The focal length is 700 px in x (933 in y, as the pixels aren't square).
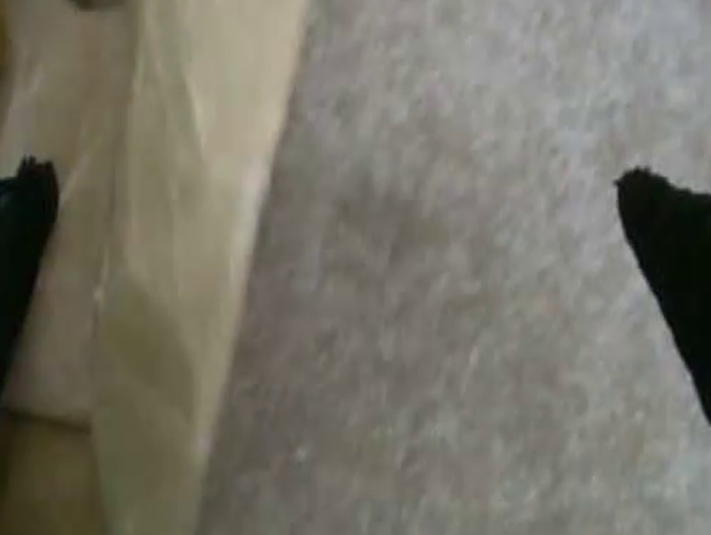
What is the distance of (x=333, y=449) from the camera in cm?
17.4

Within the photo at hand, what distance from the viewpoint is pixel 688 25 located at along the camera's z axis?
0.925 feet

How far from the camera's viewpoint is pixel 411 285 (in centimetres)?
19.2

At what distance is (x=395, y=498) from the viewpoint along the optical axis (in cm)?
18.1

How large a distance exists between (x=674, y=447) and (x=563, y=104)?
0.300 ft

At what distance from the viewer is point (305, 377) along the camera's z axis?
172 mm

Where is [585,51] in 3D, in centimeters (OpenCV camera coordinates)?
(7.9, -5.6, 24.6)

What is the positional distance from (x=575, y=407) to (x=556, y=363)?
0.46 inches

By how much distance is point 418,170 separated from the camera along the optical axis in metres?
0.199

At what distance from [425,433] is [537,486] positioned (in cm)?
4.1

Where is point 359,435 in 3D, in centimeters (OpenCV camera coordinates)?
(0.0, 3.1, 17.8)

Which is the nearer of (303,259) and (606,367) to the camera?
(303,259)

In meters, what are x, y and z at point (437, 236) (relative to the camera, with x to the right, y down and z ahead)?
(0.022, -0.007, 0.200)

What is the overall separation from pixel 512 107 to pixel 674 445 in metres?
0.100

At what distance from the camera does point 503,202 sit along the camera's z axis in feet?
0.706

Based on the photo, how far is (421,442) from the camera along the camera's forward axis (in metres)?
0.188

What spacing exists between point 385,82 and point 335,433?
0.074m

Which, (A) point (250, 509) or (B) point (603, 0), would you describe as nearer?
(A) point (250, 509)

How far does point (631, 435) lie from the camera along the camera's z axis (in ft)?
0.762

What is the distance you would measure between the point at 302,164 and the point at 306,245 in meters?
0.016

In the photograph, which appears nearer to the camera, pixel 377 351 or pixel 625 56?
pixel 377 351
